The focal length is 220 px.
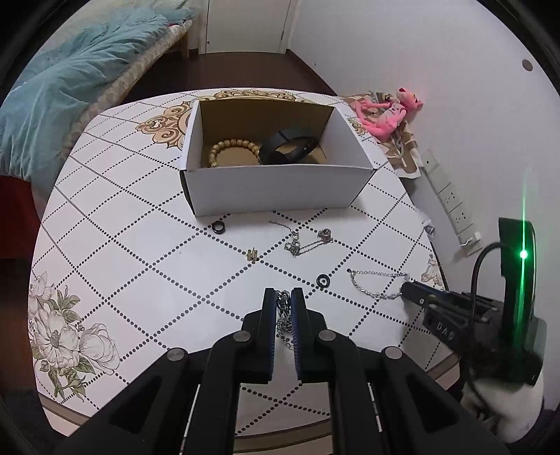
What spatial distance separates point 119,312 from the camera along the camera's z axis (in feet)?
0.493

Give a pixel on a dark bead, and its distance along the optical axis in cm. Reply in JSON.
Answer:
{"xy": [322, 280], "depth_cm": 20.5}

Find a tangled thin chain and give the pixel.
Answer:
(293, 247)

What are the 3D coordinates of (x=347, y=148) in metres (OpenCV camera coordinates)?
(0.079, -0.108, 0.235)

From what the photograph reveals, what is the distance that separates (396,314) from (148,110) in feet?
1.606

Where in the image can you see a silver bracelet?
(378, 283)

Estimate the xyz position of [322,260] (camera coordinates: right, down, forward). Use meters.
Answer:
(0.042, 0.022, 0.214)

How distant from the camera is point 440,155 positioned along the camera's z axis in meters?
0.614

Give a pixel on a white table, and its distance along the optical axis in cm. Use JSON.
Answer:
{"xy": [140, 265], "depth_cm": 17.5}

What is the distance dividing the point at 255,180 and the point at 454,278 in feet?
2.807

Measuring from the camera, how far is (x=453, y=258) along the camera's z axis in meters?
0.632

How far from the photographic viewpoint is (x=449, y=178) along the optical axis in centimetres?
59.8

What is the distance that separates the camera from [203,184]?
167mm

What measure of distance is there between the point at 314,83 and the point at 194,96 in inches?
59.29

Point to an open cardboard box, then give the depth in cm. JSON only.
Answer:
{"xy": [276, 189], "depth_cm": 19.4}

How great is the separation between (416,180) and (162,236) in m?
0.939

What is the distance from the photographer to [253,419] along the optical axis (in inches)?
5.28

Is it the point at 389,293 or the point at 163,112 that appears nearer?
the point at 389,293

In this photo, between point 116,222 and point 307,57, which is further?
point 307,57

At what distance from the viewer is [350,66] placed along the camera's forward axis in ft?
3.141

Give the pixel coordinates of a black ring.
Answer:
[219, 228]

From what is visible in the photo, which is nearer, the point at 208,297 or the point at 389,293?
the point at 208,297

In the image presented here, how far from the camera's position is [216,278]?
187 millimetres
